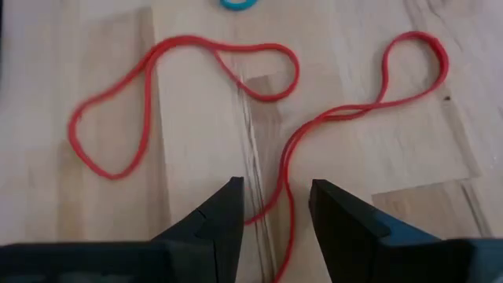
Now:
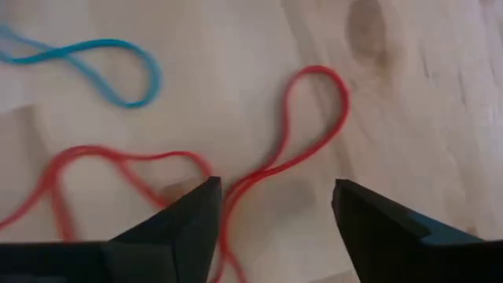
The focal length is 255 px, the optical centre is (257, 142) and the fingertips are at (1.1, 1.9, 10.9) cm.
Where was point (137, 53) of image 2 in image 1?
out of view
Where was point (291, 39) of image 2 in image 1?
out of view
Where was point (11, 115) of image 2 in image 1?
[132, 14]
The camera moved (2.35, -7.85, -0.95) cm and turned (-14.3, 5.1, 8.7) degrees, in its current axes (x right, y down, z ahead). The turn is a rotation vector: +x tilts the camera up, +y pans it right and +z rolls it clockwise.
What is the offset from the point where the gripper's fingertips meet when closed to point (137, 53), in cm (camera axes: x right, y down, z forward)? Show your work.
Same point in image 1: out of view, so can't triangulate
Estimated depth ~ 11.4 cm
Right of the camera = (x - centre x) * depth / focal length = (137 - 257) * 11.4 / 255 = -5.4 cm
Down from the camera = (y - centre y) * depth / focal length = (53 - 142) * 11.4 / 255 = -4.0 cm
Offset = (right, down, depth) - fingertips = (-5.4, -4.0, 11.4) - (1.1, 1.9, 10.9) = (-6.5, -5.9, 0.5) cm
Between the fingers? no
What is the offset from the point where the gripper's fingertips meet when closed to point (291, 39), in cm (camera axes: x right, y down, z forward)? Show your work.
Same point in image 1: out of view, so can't triangulate
Estimated depth ~ 10.9 cm
Right of the camera = (x - centre x) * depth / focal length = (291 - 257) * 10.9 / 255 = 1.5 cm
Down from the camera = (y - centre y) * depth / focal length = (39 - 142) * 10.9 / 255 = -4.4 cm
Offset = (right, down, depth) - fingertips = (1.5, -4.4, 10.9) - (1.1, 1.9, 10.9) = (0.4, -6.3, 0.0) cm
Between the fingers? no
